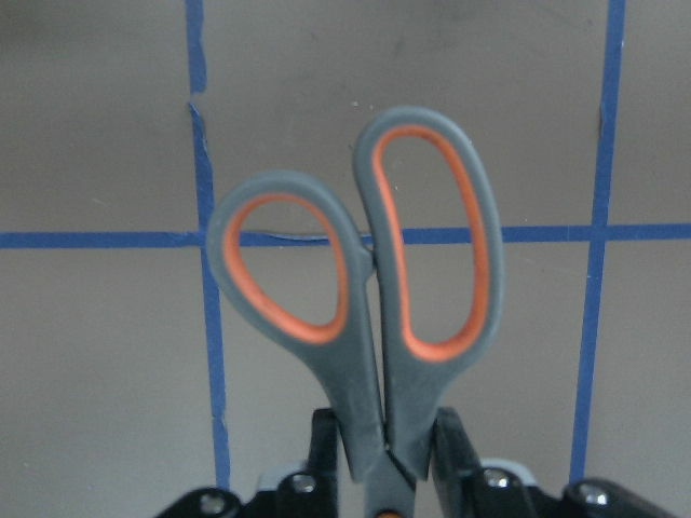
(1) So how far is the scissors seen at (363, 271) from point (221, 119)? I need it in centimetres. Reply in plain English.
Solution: The distance from the scissors seen at (363, 271) to point (221, 119) is 19.0 cm.
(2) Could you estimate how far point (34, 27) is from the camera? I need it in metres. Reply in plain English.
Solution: Looking through the camera, point (34, 27) is about 0.281 m away.
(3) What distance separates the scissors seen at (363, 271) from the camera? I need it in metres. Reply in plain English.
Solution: Relative to the camera, the scissors seen at (363, 271) sits at a depth of 0.142 m.
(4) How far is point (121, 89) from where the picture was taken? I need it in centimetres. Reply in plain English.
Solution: The depth of point (121, 89) is 28.8 cm.
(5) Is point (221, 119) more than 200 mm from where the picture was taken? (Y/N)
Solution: Y
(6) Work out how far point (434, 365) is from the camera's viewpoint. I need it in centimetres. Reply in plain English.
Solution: Along the camera's viewing axis, point (434, 365) is 14.5 cm out.
